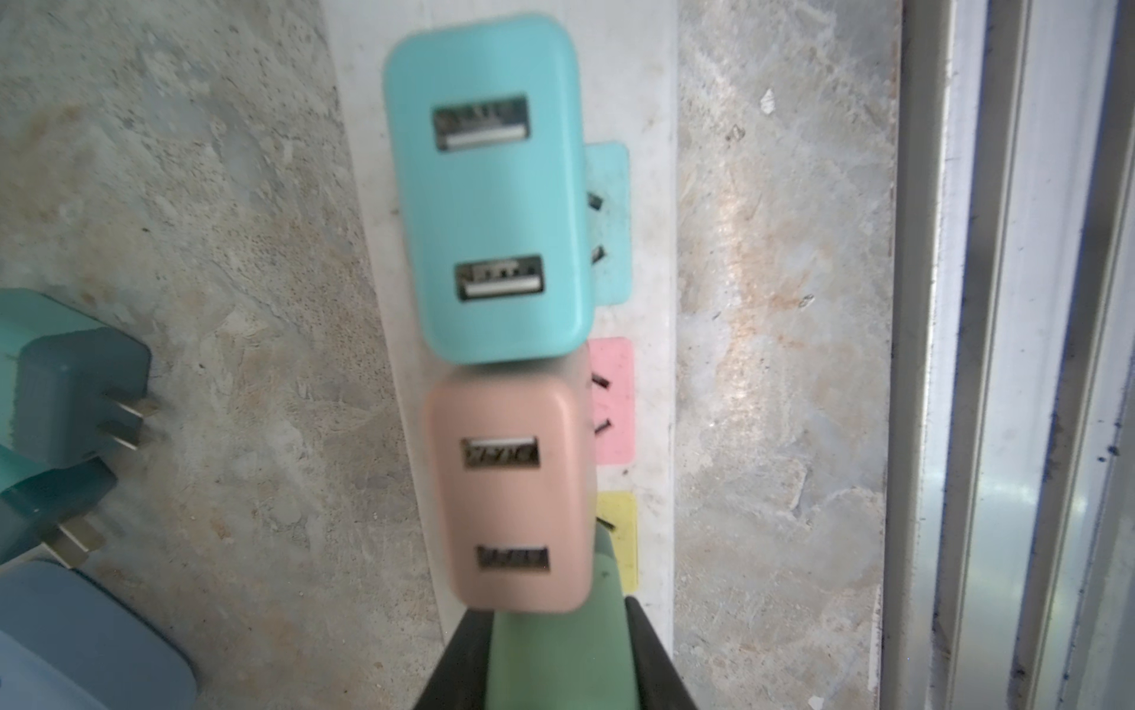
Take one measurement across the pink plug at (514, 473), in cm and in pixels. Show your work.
True size ≈ 4.0 cm
Endpoints: (504, 370), (529, 611)
Size in pixels = √((529 − 504)² + (611 − 370)²) = 242 px
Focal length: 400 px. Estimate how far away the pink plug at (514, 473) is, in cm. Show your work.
Distance from the camera = focal length × true size / size in pixels = 400 × 4.0 / 242 = 6.6 cm
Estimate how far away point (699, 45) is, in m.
0.11
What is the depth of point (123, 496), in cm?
16.4
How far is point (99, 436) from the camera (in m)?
0.14
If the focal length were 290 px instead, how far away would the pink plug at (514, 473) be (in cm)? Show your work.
Distance from the camera = focal length × true size / size in pixels = 290 × 4.0 / 242 = 4.8 cm
